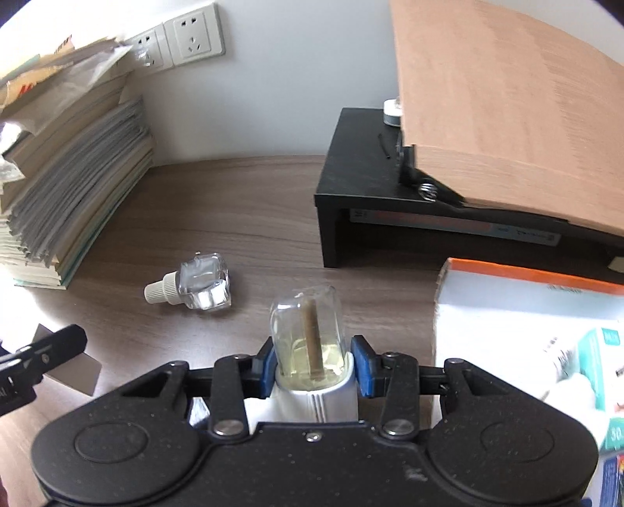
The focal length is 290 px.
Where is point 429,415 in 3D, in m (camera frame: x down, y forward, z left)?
(0.087, 0.154, -0.071)

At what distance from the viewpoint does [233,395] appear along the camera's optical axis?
71 millimetres

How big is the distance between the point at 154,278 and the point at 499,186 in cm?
30.4

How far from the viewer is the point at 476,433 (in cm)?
4.9

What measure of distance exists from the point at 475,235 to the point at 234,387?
267 millimetres

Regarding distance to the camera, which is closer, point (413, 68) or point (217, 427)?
point (217, 427)

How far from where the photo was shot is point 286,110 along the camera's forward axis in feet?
1.15

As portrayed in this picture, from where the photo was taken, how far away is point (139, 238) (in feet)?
1.01

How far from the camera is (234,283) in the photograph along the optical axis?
0.25 meters

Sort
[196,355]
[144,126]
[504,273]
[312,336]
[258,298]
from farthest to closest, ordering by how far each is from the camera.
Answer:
[144,126], [258,298], [196,355], [504,273], [312,336]

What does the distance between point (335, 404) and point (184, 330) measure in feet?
0.53

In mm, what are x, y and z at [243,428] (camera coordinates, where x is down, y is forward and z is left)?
(34, 57, 16)

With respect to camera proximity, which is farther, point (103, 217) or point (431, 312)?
point (103, 217)

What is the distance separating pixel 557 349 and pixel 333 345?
6.12 inches

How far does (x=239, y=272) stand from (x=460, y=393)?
21.7 centimetres

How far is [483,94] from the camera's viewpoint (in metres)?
0.17

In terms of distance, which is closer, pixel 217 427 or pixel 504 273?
pixel 217 427

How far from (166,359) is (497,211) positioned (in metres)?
0.27

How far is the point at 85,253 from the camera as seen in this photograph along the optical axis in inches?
11.85

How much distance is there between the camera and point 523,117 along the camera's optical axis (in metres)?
0.16

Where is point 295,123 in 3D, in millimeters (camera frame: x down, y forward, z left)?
(-206, 362, 25)

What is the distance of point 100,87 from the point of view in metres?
0.26

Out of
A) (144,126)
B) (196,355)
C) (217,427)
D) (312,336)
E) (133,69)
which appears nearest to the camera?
(217,427)
